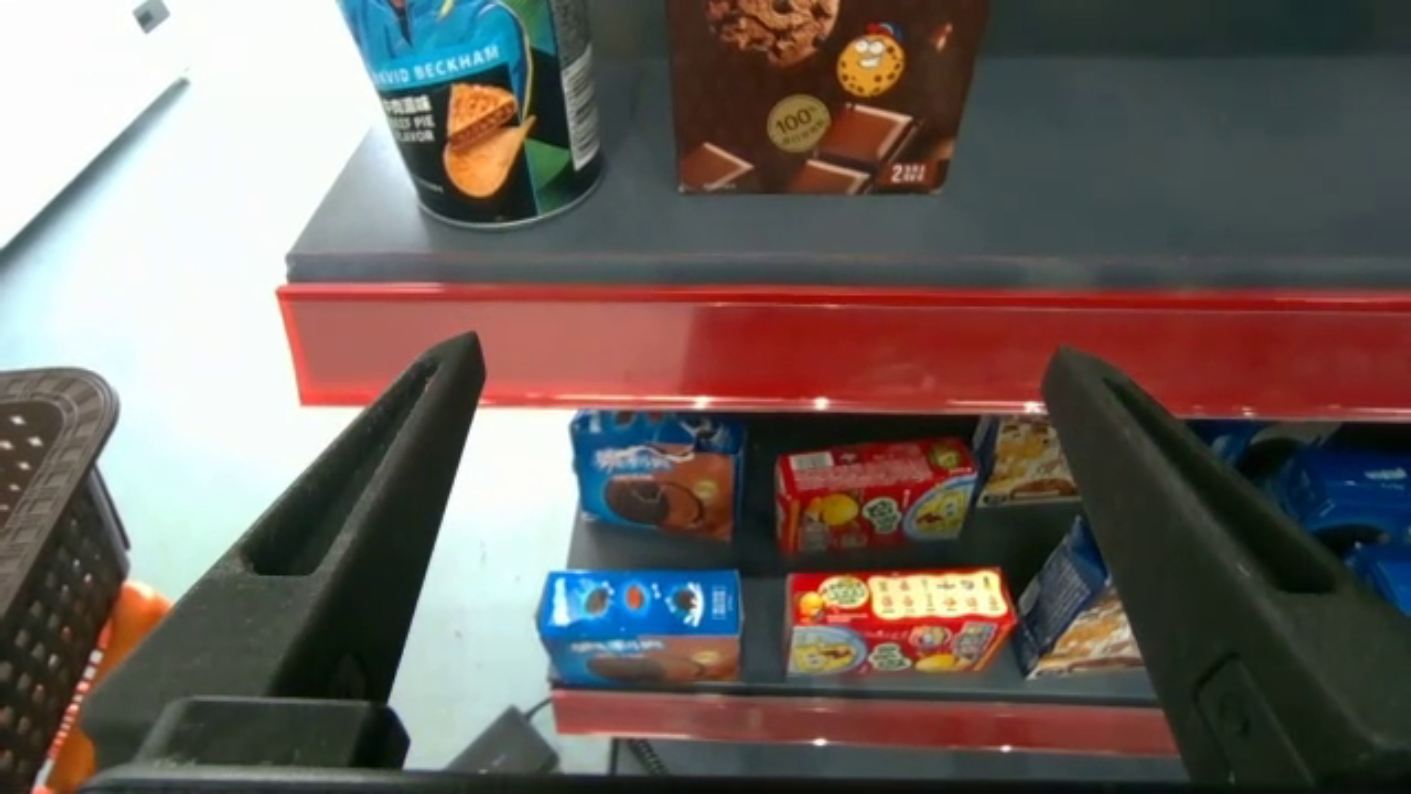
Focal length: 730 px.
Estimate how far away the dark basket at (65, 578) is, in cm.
27.1
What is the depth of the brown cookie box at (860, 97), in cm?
20.9
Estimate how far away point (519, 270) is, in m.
0.215
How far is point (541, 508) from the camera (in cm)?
121.0
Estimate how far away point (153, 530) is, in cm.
122.9
